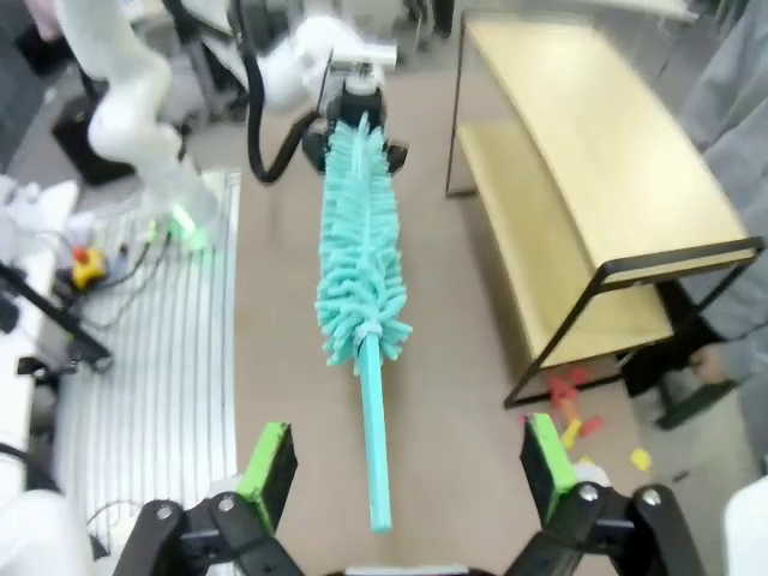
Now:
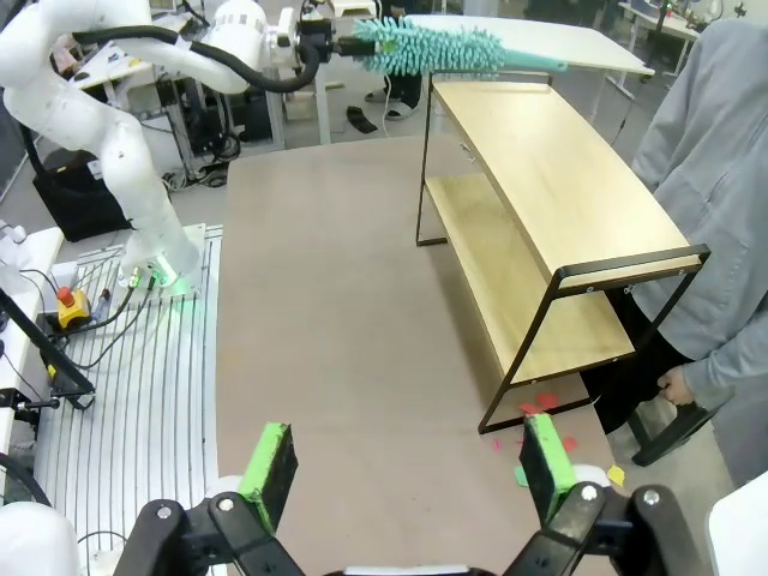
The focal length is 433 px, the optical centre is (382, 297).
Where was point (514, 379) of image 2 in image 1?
[544, 363]
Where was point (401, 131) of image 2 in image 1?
[432, 63]
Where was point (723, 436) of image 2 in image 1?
[747, 405]
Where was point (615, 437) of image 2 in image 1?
[641, 398]
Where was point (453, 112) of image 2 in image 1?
[489, 58]
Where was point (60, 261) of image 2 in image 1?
[79, 211]
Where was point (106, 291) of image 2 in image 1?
[123, 245]
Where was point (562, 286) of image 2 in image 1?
[607, 281]
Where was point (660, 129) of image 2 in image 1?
[713, 85]
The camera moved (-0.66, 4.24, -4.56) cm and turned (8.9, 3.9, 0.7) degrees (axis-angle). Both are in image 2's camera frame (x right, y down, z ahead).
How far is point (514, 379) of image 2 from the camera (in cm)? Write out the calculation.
Match in image 1: (544, 363)
Lens distortion: too large to triangulate
Depth ≈ 49.8 cm
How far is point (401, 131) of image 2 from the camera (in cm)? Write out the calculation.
Match in image 1: (432, 63)
Lens distortion: too large to triangulate
Depth ≈ 263.5 cm
